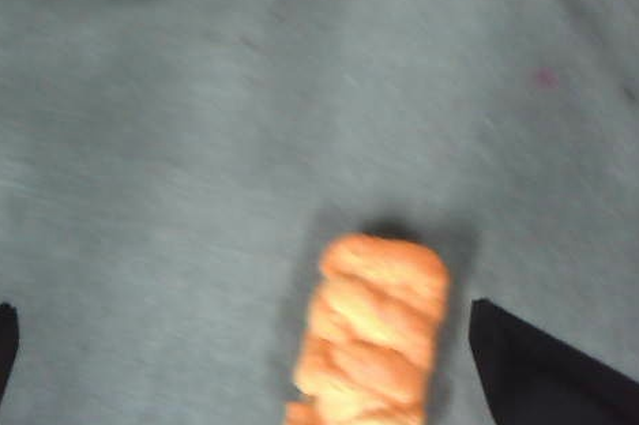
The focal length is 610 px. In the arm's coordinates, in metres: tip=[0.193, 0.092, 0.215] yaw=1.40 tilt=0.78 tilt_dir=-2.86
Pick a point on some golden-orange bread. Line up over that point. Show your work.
Golden-orange bread: at (378, 305)
Spot straight below the gripper: (385, 351)
Error right in the image ≈ -0.002 m
Error up in the image ≈ 0.019 m
Image right, in the arm's axes = (cos(yaw), sin(yaw)) = (cos(1.40), sin(1.40)) = (0.170, 0.985)
Image up, in the arm's axes = (-sin(yaw), cos(yaw)) = (-0.985, 0.170)
Move = error right · image right + error up · image up = -0.002 · (0.170, 0.985) + 0.019 · (-0.985, 0.170) = (-0.019, 0.001) m
New position = tip + move = (0.193, 0.092) + (-0.019, 0.001) = (0.174, 0.093) m
Distance to move = √((-0.019)² + 0.001²) = 0.019 m
Lined up before moving (within 0.02 m)? 0.019 < 0.02, so yes
